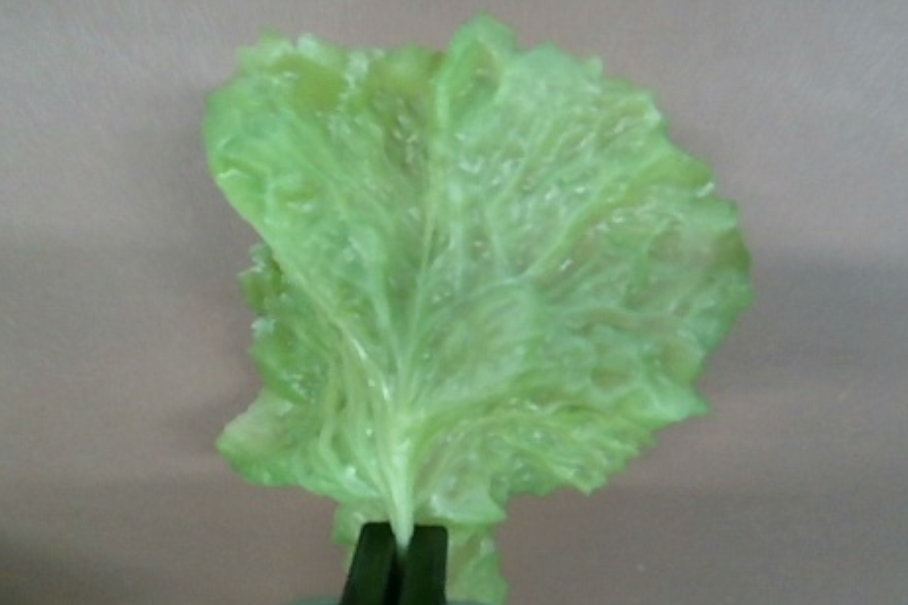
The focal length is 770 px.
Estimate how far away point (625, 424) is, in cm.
16.7
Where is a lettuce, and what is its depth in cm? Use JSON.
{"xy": [495, 282], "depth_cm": 15.8}
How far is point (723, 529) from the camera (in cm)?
21.1
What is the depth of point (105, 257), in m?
0.194
